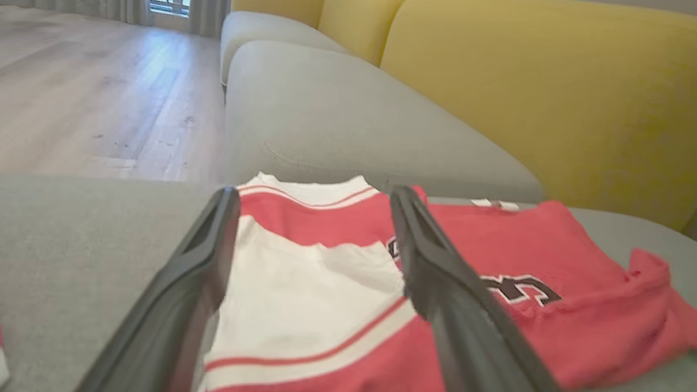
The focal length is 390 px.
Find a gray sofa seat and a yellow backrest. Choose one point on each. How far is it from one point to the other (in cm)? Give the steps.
Gray sofa seat: at (328, 122), depth ~ 68.9 cm
Yellow backrest: at (608, 90), depth ~ 66.6 cm
Gap in the image plane ~ 49.7 cm
Depth gap = 68.9 - 66.6 = 2.3 cm
Straight-line distance = sqrt(gap in the image plane**2 + depth gap**2) = sqrt(49.7**2 + 2.3**2) = 49.8 cm
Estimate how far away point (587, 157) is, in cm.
69.2
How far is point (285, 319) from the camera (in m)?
0.223
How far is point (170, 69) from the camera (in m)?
2.169
